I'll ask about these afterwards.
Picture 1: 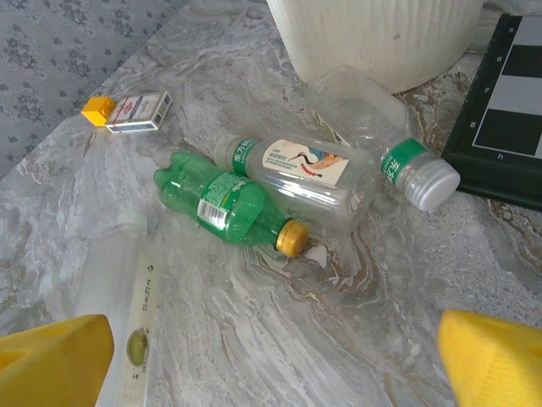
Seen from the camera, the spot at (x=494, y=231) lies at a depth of 25.8 centimetres.
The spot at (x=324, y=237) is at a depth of 30.2 centimetres.
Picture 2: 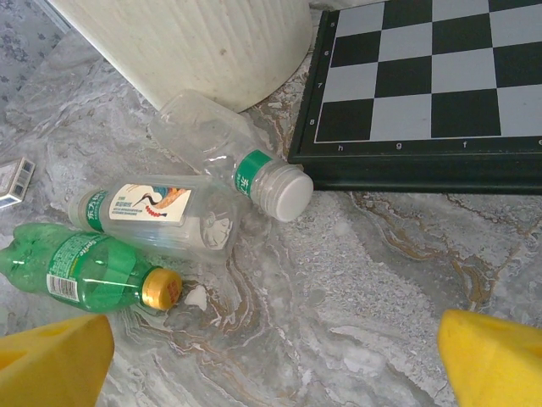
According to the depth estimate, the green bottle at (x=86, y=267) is 24.5 centimetres from the camera.
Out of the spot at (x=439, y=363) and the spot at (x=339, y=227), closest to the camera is the spot at (x=439, y=363).
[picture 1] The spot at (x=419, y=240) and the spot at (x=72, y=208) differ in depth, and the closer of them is the spot at (x=419, y=240).
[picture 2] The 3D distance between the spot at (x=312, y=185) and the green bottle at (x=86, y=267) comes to 18.0 centimetres.
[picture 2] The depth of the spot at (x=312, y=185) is 25.0 centimetres.
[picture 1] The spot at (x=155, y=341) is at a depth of 30.2 centimetres.
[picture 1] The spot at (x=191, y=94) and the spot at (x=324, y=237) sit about 31.1 centimetres from each other.
